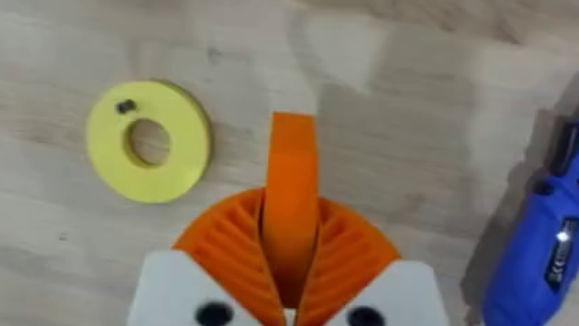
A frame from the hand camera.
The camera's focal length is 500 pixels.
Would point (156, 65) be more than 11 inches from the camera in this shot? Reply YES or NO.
YES
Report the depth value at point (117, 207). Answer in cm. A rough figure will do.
I'd estimate 39 centimeters.
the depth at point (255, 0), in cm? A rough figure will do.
34 centimeters from the camera.
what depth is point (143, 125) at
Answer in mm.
Roughly 367 millimeters.
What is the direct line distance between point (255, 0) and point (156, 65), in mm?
~84 millimeters
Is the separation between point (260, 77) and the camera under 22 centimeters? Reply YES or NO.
NO
